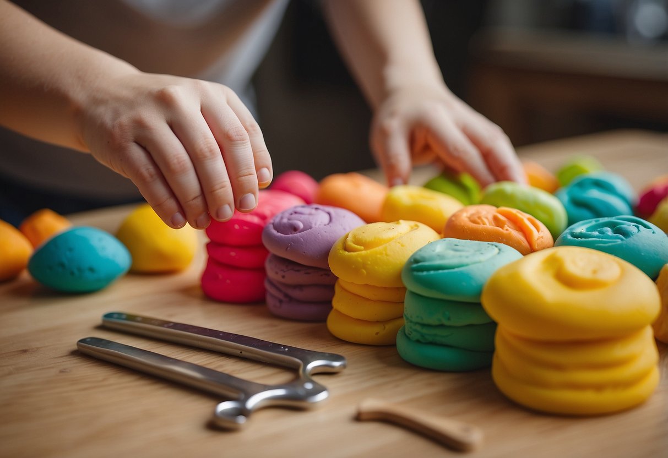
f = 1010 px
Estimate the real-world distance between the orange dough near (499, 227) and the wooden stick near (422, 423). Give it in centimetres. It comes to 14.4 cm.
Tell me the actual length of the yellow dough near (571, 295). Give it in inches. It's about 3.1 in long.
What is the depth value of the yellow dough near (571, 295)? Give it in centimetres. Somewhere near 43.9 cm.
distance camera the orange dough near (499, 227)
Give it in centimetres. Estimated at 53.9 cm.
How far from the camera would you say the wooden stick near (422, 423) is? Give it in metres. The depth is 0.434 m.
